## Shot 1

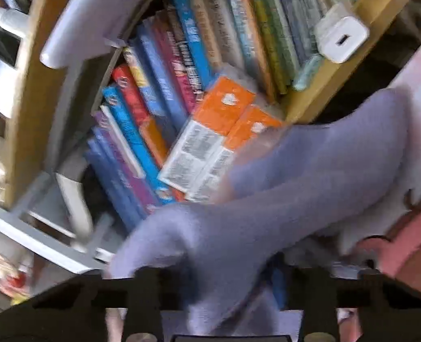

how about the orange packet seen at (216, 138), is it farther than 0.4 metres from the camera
No.
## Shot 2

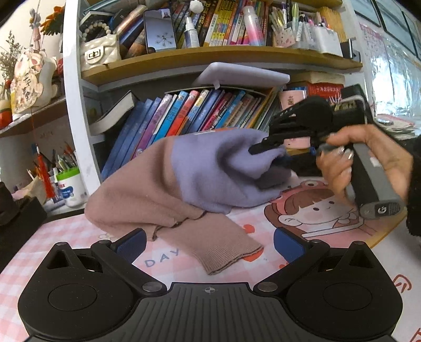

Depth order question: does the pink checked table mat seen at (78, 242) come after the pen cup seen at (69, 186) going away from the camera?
No.
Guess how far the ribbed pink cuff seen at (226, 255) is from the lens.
0.217 metres from the camera.
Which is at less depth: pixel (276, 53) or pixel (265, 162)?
Pixel (265, 162), it seems.
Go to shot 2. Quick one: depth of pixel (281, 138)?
I'd say 0.247 metres.
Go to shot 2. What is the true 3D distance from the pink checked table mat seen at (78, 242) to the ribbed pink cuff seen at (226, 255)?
It comes to 0.273 metres.
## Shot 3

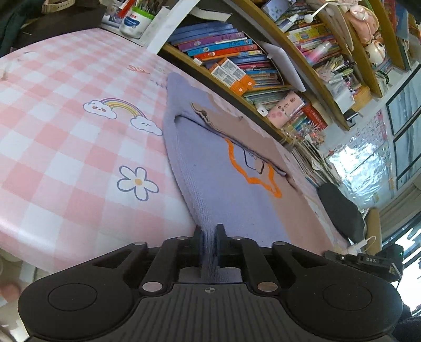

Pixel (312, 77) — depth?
That's 0.663 metres.
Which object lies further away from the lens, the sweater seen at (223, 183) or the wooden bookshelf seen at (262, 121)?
The wooden bookshelf, I'd say.
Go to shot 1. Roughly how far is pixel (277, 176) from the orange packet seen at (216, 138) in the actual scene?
Roughly 0.113 metres.
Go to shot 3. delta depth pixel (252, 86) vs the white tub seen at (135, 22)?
Pixel (252, 86) is 0.220 metres farther back.
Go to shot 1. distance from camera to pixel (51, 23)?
0.278 metres from the camera.
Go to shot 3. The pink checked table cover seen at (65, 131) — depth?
0.140 metres from the camera.
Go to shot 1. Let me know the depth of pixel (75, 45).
Close to 0.246 metres.
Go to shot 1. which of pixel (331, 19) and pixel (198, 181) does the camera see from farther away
Pixel (198, 181).
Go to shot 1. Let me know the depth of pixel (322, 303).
0.068 metres or so.
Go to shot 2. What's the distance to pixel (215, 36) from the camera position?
That's 0.448 metres.
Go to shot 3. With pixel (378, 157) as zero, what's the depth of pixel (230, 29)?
Looks like -1.007 metres.
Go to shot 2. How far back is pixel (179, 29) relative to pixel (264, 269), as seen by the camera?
Pixel (179, 29) is 0.213 metres farther back.
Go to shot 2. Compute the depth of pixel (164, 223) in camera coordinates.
It's roughly 0.287 metres from the lens.
